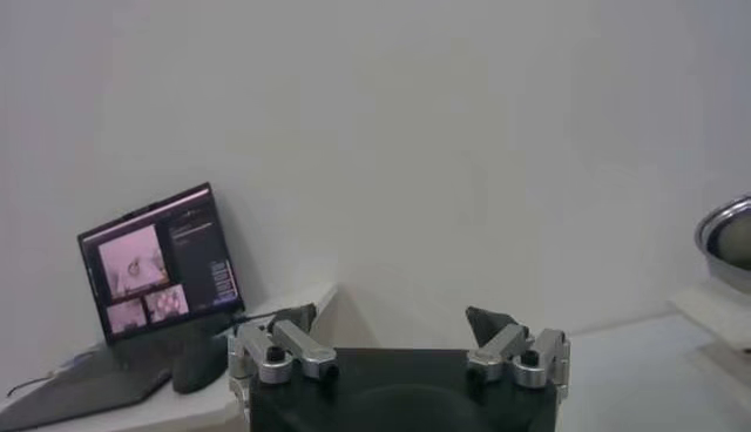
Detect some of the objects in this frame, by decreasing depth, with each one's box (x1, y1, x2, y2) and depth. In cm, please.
black laptop: [0, 183, 243, 432], 77.7 cm
black computer mouse: [172, 335, 228, 394], 48.3 cm
silver metal bowl: [695, 195, 751, 293], 39.0 cm

